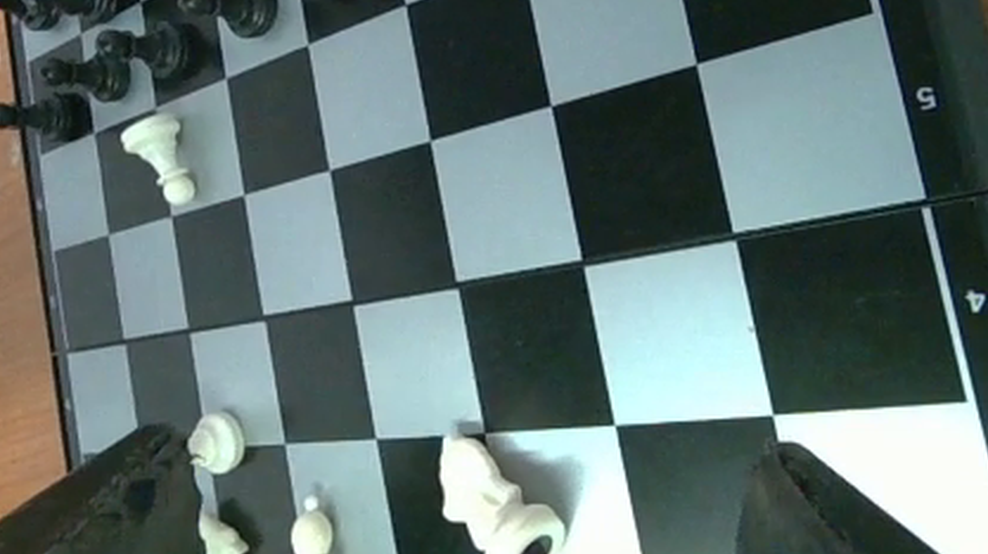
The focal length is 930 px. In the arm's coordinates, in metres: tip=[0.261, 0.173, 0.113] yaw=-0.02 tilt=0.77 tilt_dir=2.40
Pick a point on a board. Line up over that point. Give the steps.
Board: pixel (638, 197)
Where the gripper would land: (764, 338)
Gap right in the picture: about -0.024 m
Gap up in the picture: about 0.025 m
Picture right, in the arm's axes = (cos(yaw), sin(yaw)) = (cos(-0.02), sin(-0.02)) = (1.000, -0.020)
Picture up, in the arm's axes = (-sin(yaw), cos(yaw)) = (0.020, 1.000)
Move = gap right * picture right + gap up * picture up = -0.024 * (1.000, -0.020) + 0.025 * (0.020, 1.000) = (-0.024, 0.025) m
New position = tip + move = (0.261, 0.173) + (-0.024, 0.025) = (0.237, 0.198) m
Distance to move = sqrt((-0.024)^2 + 0.025^2) = 0.035 m
Already lined up (within 0.02 m)? 0.035 >= 0.02, so no
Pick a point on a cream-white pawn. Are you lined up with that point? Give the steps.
Cream-white pawn: pixel (148, 138)
Where the gripper would land: (764, 338)
Gap right in the picture: about -0.159 m
Gap up in the picture: about 0.038 m
Picture right, in the arm's axes = (cos(yaw), sin(yaw)) = (cos(-0.02), sin(-0.02)) = (1.000, -0.020)
Picture up, in the arm's axes = (-sin(yaw), cos(yaw)) = (0.020, 1.000)
Move = gap right * picture right + gap up * picture up = -0.159 * (1.000, -0.020) + 0.038 * (0.020, 1.000) = (-0.158, 0.041) m
New position = tip + move = (0.261, 0.173) + (-0.158, 0.041) = (0.103, 0.214) m
Distance to move = sqrt((-0.158)^2 + 0.041^2) = 0.163 m
Lined up (within 0.02 m)? 0.163 >= 0.02, so no
